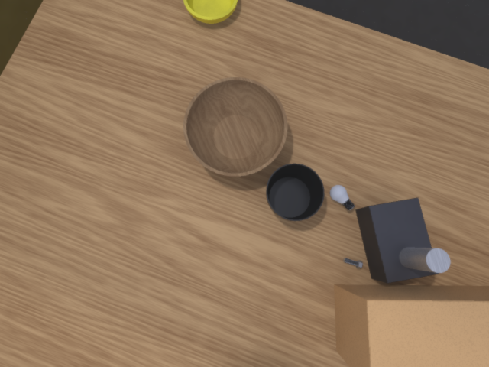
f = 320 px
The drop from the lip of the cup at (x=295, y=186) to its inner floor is 0.046 m.
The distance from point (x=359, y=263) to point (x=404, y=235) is 0.064 m.
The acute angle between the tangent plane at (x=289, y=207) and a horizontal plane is 0°.
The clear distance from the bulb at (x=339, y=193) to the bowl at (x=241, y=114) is 0.085 m.
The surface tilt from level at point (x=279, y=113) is 71°.
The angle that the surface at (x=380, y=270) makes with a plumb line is 1°.
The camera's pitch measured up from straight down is 10°.
